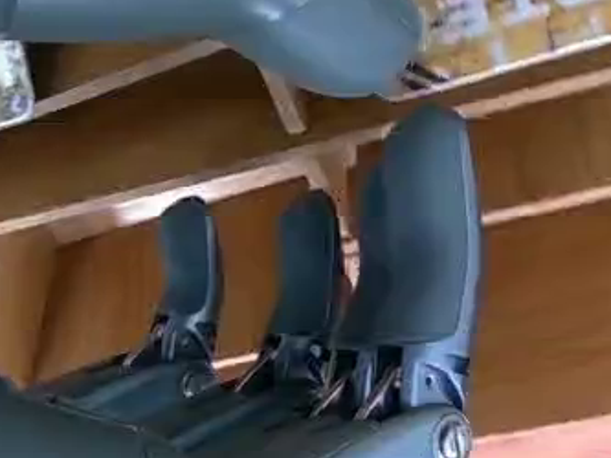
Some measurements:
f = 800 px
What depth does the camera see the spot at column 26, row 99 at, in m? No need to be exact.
About 0.17 m
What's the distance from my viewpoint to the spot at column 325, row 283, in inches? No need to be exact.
About 7 in
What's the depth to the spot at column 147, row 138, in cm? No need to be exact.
About 18 cm
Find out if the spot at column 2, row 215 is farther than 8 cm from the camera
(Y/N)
Y
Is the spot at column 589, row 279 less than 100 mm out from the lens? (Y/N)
N
